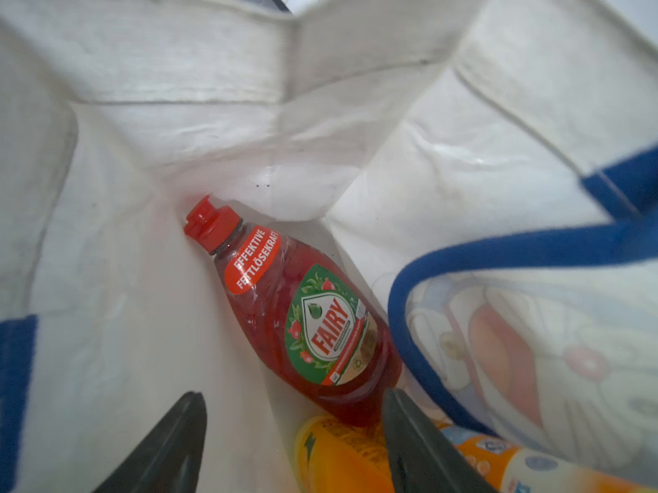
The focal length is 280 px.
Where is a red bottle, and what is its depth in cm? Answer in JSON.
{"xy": [316, 332], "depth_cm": 19.4}
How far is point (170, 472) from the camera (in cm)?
7.2
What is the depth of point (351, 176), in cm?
15.4
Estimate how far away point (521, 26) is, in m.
0.07
